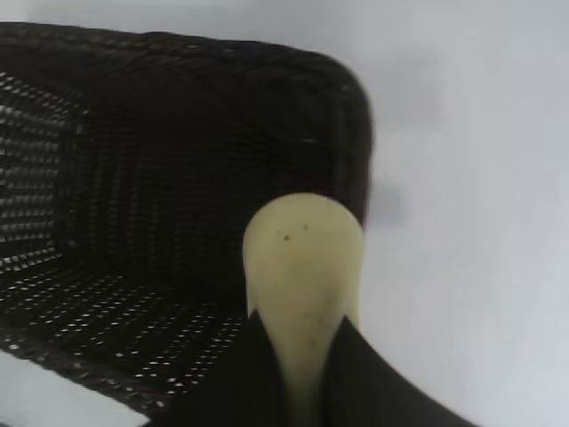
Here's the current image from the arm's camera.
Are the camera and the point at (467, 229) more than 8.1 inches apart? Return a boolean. True
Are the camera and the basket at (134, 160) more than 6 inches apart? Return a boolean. True
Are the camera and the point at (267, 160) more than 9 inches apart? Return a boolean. True
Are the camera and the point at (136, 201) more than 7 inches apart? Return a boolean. True
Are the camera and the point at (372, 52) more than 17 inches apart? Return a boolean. False
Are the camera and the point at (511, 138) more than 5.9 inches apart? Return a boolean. True
